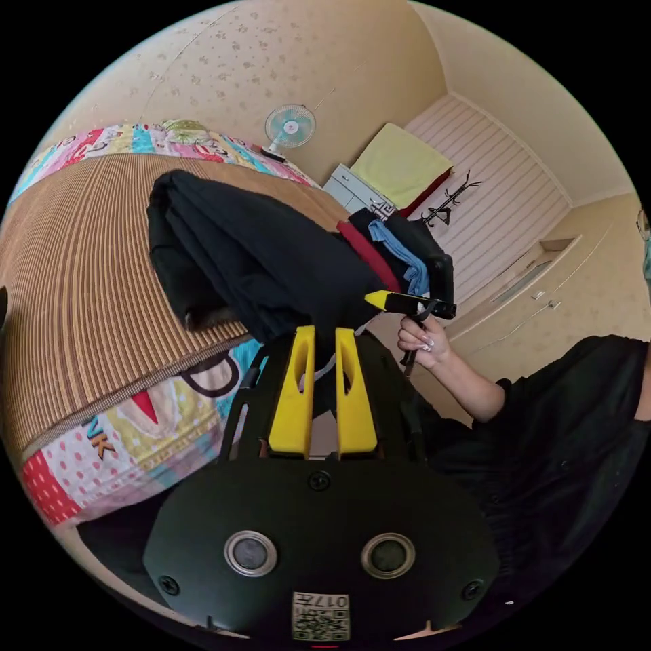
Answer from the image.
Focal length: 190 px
hey which is further back, point [171, 299] or point [458, 283]
Answer:
Point [458, 283]
Which is further into the scene, point [416, 241] or point [468, 192]?
Answer:
Point [468, 192]
How far is point [338, 215] from me, looking through this camera? Report lengths in cm.
Answer:
97.0 centimeters
Along the viewing direction, how far away is point [178, 462]? Report lengths in cm.
Answer:
14.8 centimeters
What distance is point [443, 219] from the camera at? Report lengths in cm.
Answer:
172.6 centimeters
What's the straight distance from point [171, 299] over to point [178, 462]? Report lengths in cm.
Answer:
19.8 centimeters
Measure the straight-line distance from point [338, 215] to point [468, 192]. Report lengths in cm.
Answer:
187.5 centimeters
